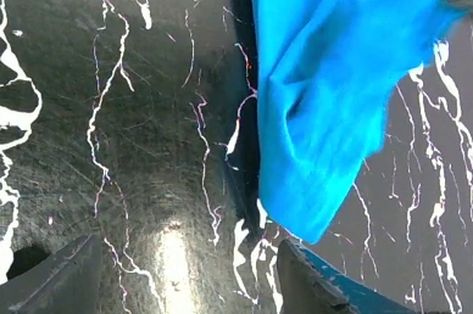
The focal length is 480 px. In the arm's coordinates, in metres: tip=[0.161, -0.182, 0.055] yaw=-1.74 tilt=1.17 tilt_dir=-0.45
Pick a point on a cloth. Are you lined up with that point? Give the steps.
Cloth: pixel (335, 22)
Spot straight below the gripper: (122, 263)
Error right in the picture ~ 0.104 m
Error up in the picture ~ 0.130 m
Picture right, in the arm's axes = (cos(yaw), sin(yaw)) = (cos(-1.74), sin(-1.74)) = (-0.168, -0.986)
Picture up, in the arm's axes = (-sin(yaw), cos(yaw)) = (0.986, -0.168)
Move = error right * picture right + error up * picture up = 0.104 * (-0.168, -0.986) + 0.130 * (0.986, -0.168) = (0.111, -0.124) m
New position = tip + move = (0.161, -0.182) + (0.111, -0.124) = (0.272, -0.306) m
Length of the move = sqrt(0.111**2 + (-0.124)**2) = 0.166 m
Lined up (within 0.02 m)? 0.166 >= 0.02, so no
